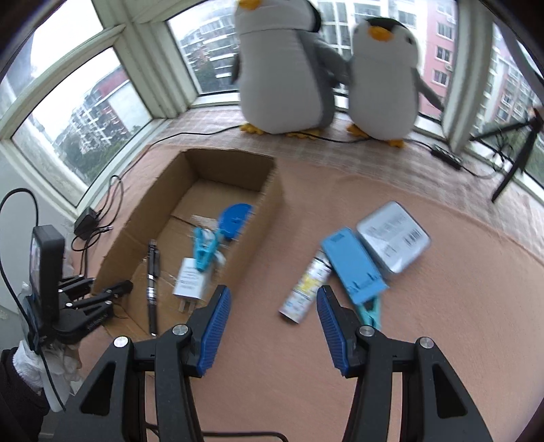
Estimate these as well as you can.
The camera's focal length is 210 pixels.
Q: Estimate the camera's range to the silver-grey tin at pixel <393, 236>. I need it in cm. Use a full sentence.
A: In camera coordinates, the silver-grey tin at pixel <393, 236> has a depth of 19.7 centimetres.
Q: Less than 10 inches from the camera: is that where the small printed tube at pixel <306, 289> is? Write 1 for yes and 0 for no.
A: 1
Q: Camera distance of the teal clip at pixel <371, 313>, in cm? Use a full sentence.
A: The teal clip at pixel <371, 313> appears at a camera distance of 17.8 centimetres.
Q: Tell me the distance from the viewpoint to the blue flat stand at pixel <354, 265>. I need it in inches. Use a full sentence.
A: The blue flat stand at pixel <354, 265> sits 7.8 inches from the camera.
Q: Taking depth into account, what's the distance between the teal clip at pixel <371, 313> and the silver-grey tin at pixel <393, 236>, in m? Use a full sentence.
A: The segment joining the teal clip at pixel <371, 313> and the silver-grey tin at pixel <393, 236> has a length of 0.083 metres.
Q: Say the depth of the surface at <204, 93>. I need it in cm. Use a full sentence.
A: From where the picture was taken, the surface at <204, 93> is about 49.5 centimetres away.
